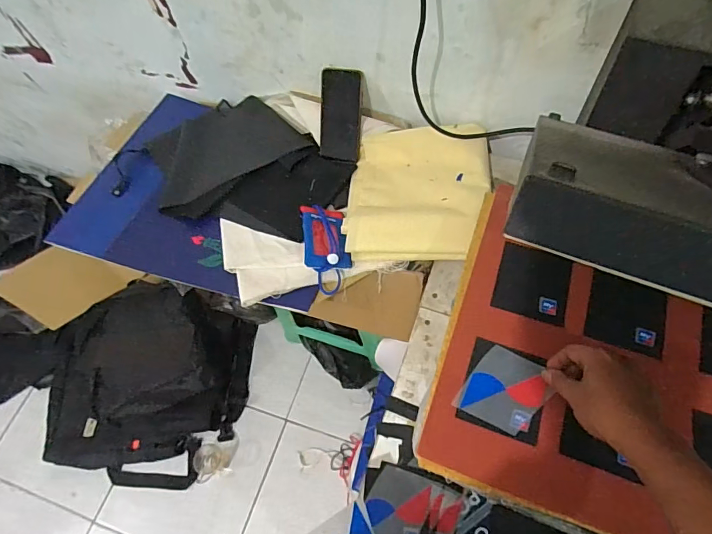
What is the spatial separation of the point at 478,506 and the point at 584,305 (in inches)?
11.62

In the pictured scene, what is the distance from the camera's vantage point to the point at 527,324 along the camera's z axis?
52.2cm

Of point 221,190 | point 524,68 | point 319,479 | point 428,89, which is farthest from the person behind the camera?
point 319,479

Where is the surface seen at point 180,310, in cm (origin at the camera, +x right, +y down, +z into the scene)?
(-50.1, 12.5, 126.7)

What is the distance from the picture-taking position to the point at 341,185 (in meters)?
0.811

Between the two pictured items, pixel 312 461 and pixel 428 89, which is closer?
pixel 428 89

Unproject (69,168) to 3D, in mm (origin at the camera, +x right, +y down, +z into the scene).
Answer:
(-991, -341, 1548)

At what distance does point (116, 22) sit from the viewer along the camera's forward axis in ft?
2.891

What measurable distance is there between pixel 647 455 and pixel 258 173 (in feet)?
2.432

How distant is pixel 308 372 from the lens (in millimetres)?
1271

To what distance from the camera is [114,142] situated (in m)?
0.941

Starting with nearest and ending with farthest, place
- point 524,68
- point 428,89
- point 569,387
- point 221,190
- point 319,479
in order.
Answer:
point 569,387 → point 524,68 → point 428,89 → point 221,190 → point 319,479

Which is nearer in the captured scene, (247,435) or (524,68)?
(524,68)

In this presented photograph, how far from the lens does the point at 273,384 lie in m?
1.303

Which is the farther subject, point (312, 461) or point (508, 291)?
point (312, 461)

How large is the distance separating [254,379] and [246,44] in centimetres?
90.1

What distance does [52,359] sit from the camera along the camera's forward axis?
140.2cm

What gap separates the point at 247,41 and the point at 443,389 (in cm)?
72.4

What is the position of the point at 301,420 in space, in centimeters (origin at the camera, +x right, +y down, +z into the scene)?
(-15.0, 43.4, 123.0)

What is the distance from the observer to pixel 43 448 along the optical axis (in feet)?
4.230

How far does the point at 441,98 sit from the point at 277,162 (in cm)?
33.1

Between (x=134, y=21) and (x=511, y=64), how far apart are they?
711 millimetres

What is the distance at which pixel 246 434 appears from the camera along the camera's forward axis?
1223 millimetres
